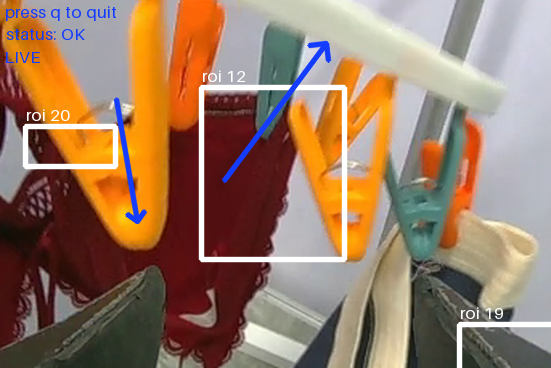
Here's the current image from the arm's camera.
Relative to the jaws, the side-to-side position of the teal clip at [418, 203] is 5 centimeters to the right.
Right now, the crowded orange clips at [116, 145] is 5 centimeters from the gripper tips.
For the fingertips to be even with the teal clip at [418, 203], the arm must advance 8 centimeters.
